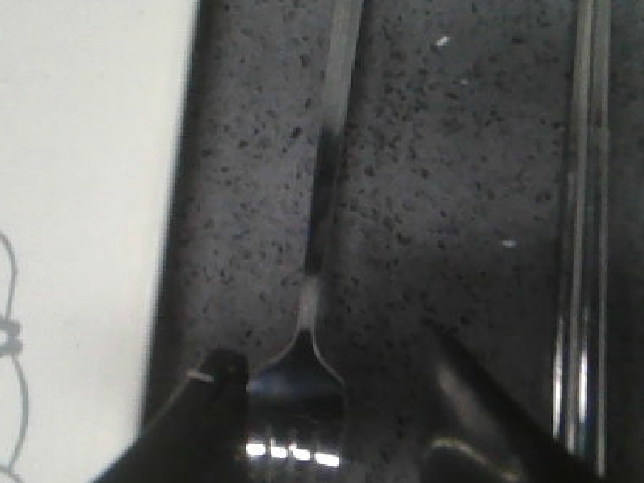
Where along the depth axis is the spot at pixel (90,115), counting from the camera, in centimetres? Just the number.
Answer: 19.8
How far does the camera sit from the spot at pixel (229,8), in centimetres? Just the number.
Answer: 20.0
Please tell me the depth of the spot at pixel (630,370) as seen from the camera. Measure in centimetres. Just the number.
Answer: 19.4
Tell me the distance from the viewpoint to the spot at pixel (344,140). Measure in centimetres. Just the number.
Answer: 19.8
